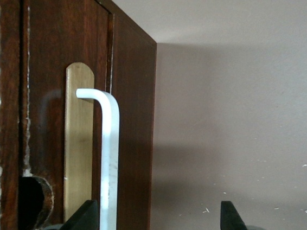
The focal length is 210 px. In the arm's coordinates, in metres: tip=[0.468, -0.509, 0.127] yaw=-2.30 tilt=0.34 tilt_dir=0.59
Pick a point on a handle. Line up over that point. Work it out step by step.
Handle: pixel (109, 173)
Going straight down, the gripper lands at: (196, 176)
Error right in the picture ≈ -0.029 m
Error up in the picture ≈ 0.032 m
Picture right, in the arm's axes = (cos(yaw), sin(yaw)) = (cos(-2.30), sin(-2.30)) = (-0.666, -0.746)
Picture up, in the arm's axes = (-sin(yaw), cos(yaw)) = (0.746, -0.666)
Move = error right × picture right + error up × picture up = -0.029 × (-0.666, -0.746) + 0.032 × (0.746, -0.666) = (0.043, 0.000) m
New position = tip + move = (0.468, -0.509) + (0.043, 0.000) = (0.511, -0.509) m
Length of the move = √(0.043² + 0.000²) = 0.043 m
Lined up already (within 0.02 m)? 0.043 ≥ 0.02, so no
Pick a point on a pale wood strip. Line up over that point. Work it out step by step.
Pale wood strip: pixel (79, 152)
Going straight down, the gripper lands at: (196, 176)
Error right in the picture ≈ -0.061 m
Error up in the picture ≈ 0.047 m
Picture right, in the arm's axes = (cos(yaw), sin(yaw)) = (cos(-2.30), sin(-2.30)) = (-0.666, -0.746)
Picture up, in the arm's axes = (-sin(yaw), cos(yaw)) = (0.746, -0.666)
Move = error right × picture right + error up × picture up = -0.061 × (-0.666, -0.746) + 0.047 × (0.746, -0.666) = (0.076, 0.014) m
New position = tip + move = (0.468, -0.509) + (0.076, 0.014) = (0.544, -0.495) m
Length of the move = √(0.076² + 0.014²) = 0.077 m
Lined up already (within 0.02 m)? 0.077 ≥ 0.02, so no
